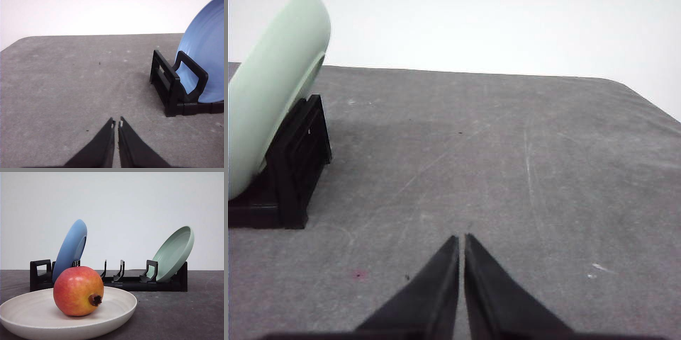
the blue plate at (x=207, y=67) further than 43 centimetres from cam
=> no
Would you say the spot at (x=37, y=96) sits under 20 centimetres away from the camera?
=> no
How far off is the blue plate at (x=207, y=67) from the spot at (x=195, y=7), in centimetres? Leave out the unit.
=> 46.2
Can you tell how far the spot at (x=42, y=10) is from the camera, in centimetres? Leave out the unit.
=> 65.4
